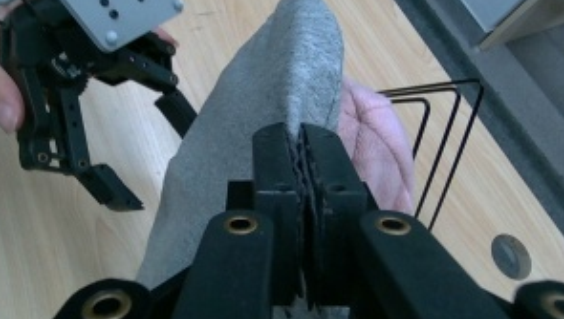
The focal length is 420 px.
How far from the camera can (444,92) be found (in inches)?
21.67

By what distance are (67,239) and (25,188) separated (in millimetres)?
62

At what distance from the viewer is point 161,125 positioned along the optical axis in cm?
41.9

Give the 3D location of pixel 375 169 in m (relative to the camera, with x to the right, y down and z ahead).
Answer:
(0.056, 0.005, 0.255)

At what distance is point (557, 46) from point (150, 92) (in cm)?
176.9

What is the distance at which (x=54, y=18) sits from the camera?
20.8 centimetres

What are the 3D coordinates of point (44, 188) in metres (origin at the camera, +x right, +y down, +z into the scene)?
(-0.213, 0.026, 0.362)

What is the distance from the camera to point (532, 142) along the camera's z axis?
140.3 centimetres

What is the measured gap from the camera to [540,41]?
1645 mm

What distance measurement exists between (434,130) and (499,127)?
1021mm

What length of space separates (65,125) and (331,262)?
19.2cm

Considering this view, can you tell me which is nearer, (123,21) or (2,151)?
(123,21)

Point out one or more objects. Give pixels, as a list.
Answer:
- cloth (274, 94)

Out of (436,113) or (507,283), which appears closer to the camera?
(507,283)

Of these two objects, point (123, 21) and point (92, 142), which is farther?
point (92, 142)

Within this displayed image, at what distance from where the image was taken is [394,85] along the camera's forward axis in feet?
1.747

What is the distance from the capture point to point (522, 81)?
1.517m

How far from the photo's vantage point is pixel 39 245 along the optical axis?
1.128 feet
